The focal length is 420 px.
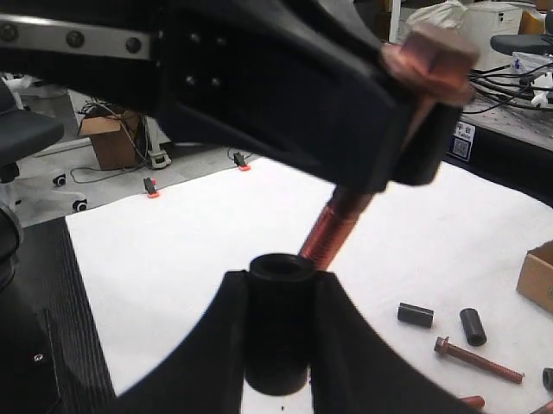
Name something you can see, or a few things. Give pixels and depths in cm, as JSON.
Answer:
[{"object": "loose copper bolt", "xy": [479, 359], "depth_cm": 38.9}, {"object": "black sleeve", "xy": [278, 337], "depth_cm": 10.7}, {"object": "box", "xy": [537, 276], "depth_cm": 44.3}]

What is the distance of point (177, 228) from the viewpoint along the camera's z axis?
0.62 metres

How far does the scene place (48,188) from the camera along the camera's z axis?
242.1 cm

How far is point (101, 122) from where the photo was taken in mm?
2489

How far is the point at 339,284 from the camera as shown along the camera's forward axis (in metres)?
0.12

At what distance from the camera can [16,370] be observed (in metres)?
0.39

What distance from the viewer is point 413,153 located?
13.1cm

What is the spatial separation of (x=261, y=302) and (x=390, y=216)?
542 millimetres

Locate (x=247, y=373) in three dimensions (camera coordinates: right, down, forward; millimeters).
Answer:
(-8, 49, 111)

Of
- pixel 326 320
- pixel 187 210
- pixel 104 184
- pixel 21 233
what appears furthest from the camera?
pixel 104 184

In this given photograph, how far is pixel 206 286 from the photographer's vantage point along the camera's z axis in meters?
0.51

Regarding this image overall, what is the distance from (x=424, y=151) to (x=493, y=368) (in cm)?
34.2

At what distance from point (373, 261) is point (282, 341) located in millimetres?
444

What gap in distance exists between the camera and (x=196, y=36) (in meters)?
0.13

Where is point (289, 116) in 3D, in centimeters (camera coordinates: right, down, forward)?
(0.3, -2.2, 13.1)

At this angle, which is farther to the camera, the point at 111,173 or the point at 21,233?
the point at 111,173

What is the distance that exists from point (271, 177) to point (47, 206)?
1.88 m

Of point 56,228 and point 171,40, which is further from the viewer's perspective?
point 56,228
